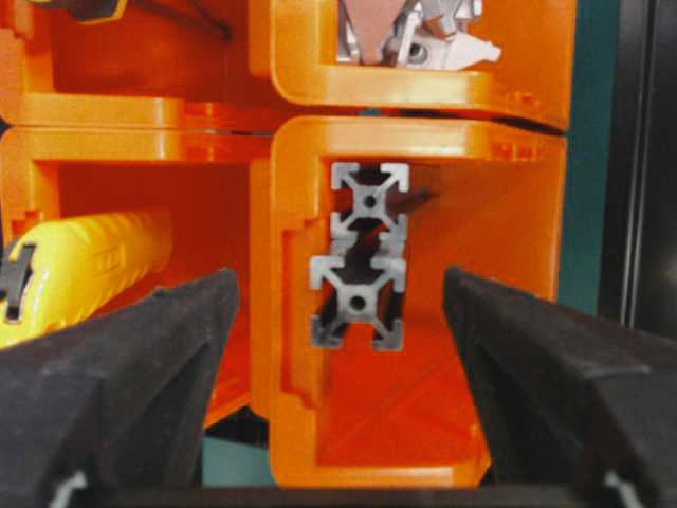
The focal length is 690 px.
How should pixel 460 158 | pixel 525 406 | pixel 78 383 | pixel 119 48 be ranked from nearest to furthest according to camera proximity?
pixel 78 383 → pixel 525 406 → pixel 460 158 → pixel 119 48

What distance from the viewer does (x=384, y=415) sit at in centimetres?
22.0

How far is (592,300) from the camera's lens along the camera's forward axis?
30.0 cm

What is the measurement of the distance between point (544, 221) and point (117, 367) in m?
0.240

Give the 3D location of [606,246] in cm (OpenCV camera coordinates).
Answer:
(11.7, -0.8, 29.5)

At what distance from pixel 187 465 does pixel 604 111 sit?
241 mm

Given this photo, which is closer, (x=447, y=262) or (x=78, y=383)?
(x=78, y=383)

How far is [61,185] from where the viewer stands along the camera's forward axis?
0.753 feet

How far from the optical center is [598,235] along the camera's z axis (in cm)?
29.6

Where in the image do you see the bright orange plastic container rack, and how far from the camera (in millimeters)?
(524, 212), 300 millimeters

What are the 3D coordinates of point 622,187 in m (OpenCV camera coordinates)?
(0.122, -0.032, 0.290)

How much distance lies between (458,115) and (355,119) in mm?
33

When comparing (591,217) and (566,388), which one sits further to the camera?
(591,217)

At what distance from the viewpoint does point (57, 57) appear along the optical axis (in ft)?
0.771

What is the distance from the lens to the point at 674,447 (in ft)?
0.253

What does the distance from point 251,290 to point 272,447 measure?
4.4 cm

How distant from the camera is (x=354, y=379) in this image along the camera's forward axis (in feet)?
0.815

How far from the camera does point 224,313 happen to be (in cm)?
13.6
